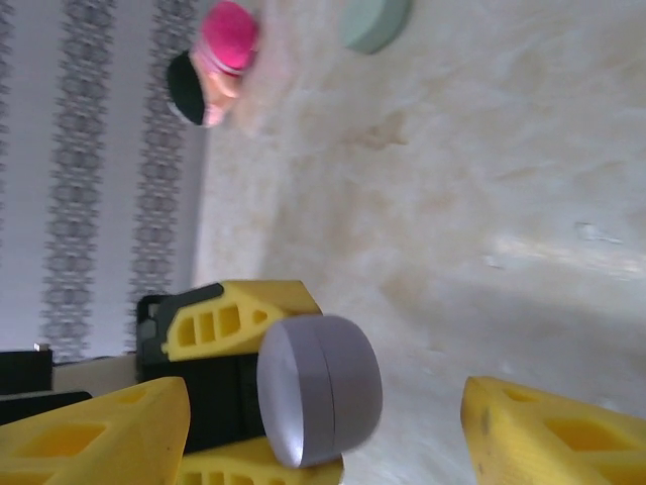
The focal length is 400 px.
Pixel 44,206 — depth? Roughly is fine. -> 65 cm
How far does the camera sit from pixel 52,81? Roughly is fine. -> 64 cm
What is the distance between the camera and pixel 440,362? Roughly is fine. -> 24 cm
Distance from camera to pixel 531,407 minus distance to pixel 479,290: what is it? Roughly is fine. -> -14 cm
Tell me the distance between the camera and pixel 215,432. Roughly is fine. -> 17 cm
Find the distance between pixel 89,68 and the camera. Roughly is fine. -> 67 cm
